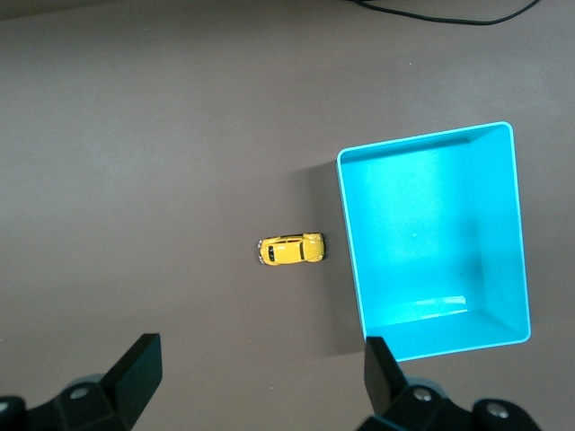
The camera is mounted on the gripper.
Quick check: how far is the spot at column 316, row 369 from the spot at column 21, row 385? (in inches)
21.2
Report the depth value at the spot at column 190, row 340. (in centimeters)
61.3
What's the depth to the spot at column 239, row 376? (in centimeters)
62.0
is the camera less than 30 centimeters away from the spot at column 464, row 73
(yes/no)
No.
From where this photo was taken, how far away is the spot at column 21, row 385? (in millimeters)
630
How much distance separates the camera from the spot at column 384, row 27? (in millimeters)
539
